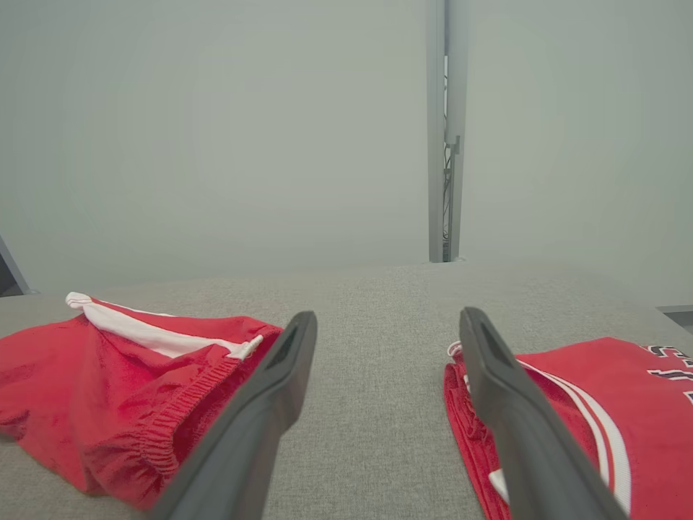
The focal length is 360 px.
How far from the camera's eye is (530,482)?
0.057m

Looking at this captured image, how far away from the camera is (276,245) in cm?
76.7

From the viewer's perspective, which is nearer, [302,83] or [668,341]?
[668,341]

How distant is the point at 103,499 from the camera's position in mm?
225

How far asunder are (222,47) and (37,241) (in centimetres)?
55.6

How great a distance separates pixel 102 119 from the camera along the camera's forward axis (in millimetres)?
660

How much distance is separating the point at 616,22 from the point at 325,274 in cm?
65.7

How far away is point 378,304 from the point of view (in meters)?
0.385

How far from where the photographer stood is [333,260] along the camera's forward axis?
778 mm

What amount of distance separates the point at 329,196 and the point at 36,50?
0.544m

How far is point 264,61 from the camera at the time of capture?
61.8 centimetres

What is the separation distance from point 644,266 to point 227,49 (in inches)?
37.54

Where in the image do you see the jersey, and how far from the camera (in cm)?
(678,405), 19.3 cm

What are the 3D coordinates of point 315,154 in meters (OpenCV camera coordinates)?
(-0.059, -0.202, 0.684)

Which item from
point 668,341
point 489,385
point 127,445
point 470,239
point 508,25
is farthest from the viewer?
point 470,239

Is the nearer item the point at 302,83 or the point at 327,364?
the point at 327,364

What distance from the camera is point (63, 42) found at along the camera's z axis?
604 mm

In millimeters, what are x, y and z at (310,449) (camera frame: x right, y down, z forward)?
(-24, 125, 236)
